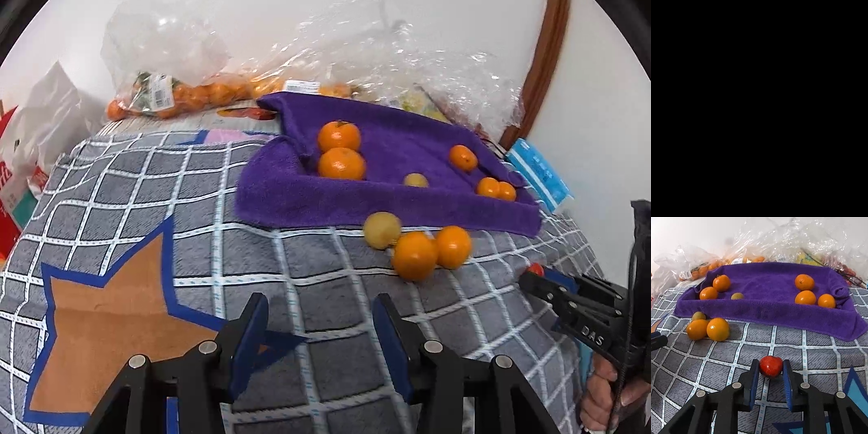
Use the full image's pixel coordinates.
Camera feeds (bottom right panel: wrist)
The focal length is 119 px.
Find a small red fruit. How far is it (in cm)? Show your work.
Pixel: (770, 368)
Edges: (771, 355), (771, 378)
Size in the image = 378 - 355 = 23 px
Physical size: about 2.2 cm
Distance = focal length * physical size / size in the image = 119 * 2.2 / 23 = 11.4 cm
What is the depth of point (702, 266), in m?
0.35
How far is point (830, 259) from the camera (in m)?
0.27
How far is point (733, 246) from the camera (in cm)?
33.6
